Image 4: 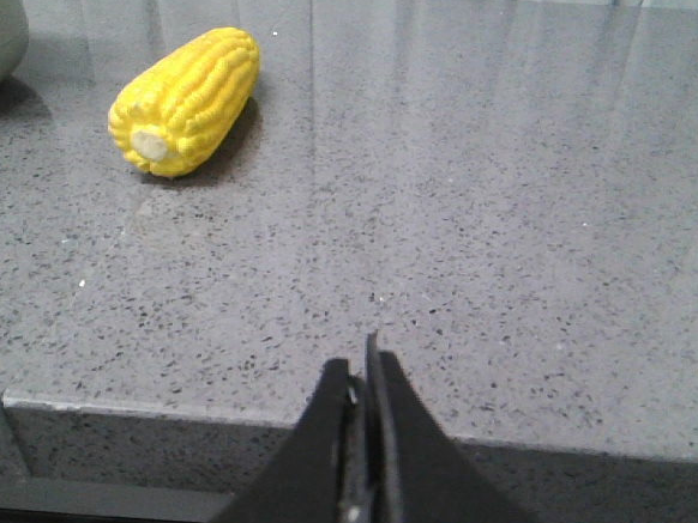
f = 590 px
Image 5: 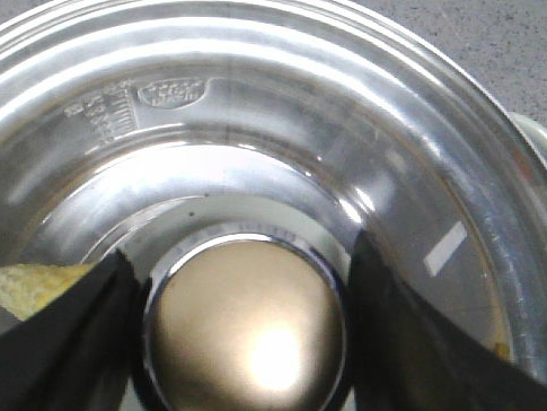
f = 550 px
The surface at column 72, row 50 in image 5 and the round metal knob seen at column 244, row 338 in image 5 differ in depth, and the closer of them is the round metal knob seen at column 244, row 338 in image 5.
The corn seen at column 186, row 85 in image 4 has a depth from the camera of 0.29 metres.
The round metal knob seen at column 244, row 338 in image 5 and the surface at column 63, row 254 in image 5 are 0.17 metres apart.
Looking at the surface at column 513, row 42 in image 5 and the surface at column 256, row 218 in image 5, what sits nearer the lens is the surface at column 256, row 218 in image 5.
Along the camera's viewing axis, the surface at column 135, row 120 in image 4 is 0.27 metres out.
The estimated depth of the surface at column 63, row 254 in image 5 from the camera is 0.25 metres.
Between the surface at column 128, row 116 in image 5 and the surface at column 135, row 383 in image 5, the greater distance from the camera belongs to the surface at column 128, row 116 in image 5.
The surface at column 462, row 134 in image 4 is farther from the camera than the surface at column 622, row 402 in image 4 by 0.17 metres.
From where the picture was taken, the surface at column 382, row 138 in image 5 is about 0.21 metres away.
